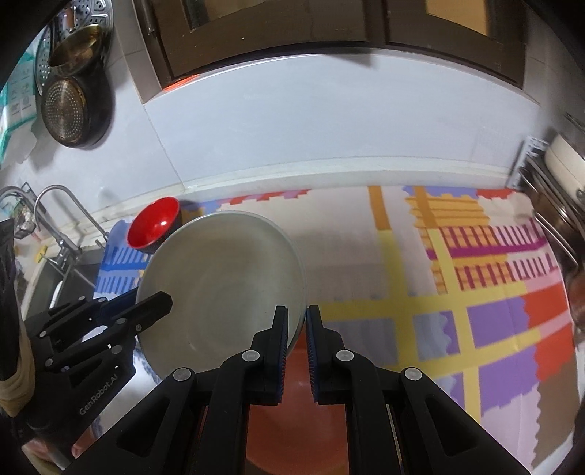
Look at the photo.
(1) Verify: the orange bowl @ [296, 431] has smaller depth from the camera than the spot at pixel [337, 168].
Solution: Yes
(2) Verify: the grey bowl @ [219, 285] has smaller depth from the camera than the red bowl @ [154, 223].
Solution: Yes
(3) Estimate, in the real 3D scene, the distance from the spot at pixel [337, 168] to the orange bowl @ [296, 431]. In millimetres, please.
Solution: Best guess: 383 mm.
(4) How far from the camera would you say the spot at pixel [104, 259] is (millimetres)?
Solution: It's about 372 mm away.
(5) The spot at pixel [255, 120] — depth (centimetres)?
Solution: The spot at pixel [255, 120] sits about 29.9 cm away.
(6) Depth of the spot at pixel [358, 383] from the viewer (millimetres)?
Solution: Somewhere near 61 mm.
